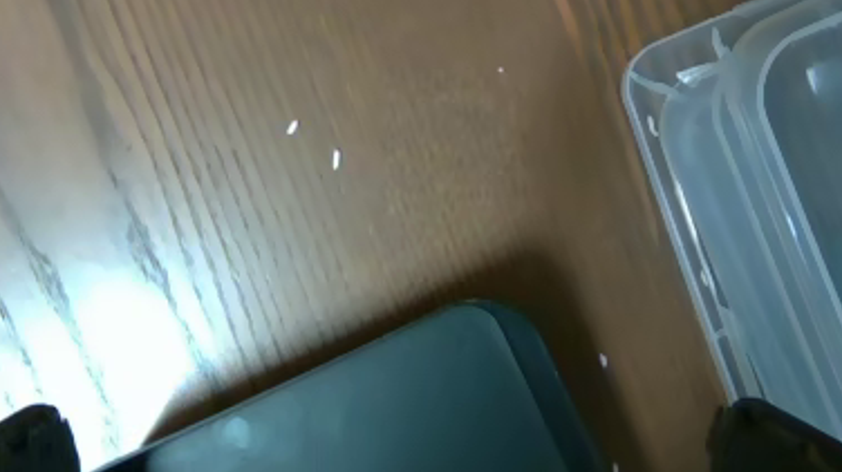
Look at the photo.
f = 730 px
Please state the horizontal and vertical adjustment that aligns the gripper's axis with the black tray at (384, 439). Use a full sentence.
It's 0.1 centimeters left and 15.0 centimeters down in the gripper's frame.
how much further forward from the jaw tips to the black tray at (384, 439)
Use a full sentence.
The remaining forward travel before the fingers are even with the black tray at (384, 439) is 14.8 centimeters.
